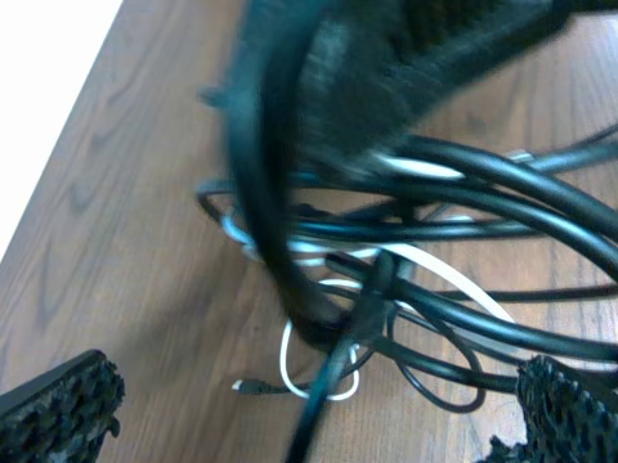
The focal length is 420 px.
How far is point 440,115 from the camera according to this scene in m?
0.413

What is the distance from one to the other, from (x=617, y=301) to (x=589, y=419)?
0.287 metres

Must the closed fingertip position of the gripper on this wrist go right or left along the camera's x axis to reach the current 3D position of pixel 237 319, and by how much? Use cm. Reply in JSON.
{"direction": "left", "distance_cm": 6.7}

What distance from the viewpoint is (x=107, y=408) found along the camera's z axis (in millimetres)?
95

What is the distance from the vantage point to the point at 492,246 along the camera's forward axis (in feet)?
1.119

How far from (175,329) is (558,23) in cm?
38.5

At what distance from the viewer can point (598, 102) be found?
36.7 cm

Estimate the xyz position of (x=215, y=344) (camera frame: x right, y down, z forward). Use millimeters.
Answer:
(-84, 101, 379)

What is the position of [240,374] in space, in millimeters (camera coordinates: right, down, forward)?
(-59, 123, 360)

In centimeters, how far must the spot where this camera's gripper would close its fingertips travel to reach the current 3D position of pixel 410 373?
24.9

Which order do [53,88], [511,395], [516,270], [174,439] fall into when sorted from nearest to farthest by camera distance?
[511,395], [516,270], [174,439], [53,88]

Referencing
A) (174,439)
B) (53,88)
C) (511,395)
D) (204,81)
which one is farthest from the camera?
(53,88)

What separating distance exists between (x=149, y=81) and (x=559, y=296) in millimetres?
547

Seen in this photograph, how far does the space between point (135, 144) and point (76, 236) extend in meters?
0.131

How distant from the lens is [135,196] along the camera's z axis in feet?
1.604

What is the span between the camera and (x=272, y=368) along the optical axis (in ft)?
1.160

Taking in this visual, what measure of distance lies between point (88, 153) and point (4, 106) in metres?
0.106

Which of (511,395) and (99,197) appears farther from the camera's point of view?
(99,197)

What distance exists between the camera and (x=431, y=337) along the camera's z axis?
1.070ft

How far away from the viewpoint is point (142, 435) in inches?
14.29

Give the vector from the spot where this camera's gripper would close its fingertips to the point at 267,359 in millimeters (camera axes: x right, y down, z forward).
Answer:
(-38, 76, 263)

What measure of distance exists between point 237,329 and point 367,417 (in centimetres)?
13.6

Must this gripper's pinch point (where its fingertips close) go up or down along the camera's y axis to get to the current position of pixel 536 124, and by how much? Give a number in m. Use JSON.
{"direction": "up", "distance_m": 0.133}

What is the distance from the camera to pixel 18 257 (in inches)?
19.83

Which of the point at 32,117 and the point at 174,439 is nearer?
the point at 174,439

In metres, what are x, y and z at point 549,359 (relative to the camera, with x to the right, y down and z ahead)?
(0.051, 0.027, 0.087)

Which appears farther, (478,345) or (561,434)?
(478,345)
